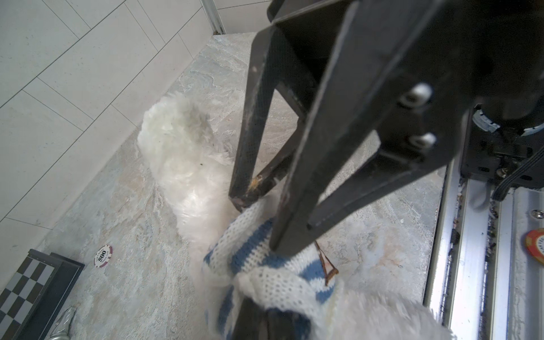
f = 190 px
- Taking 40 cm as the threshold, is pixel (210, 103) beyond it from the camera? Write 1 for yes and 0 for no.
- 1
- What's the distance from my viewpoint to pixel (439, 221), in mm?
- About 240 mm.
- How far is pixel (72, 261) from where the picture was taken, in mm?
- About 391 mm.
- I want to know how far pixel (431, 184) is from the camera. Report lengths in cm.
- About 26.1 cm.
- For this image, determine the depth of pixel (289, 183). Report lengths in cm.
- About 6.7 cm.
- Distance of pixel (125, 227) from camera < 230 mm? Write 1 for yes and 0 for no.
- 0
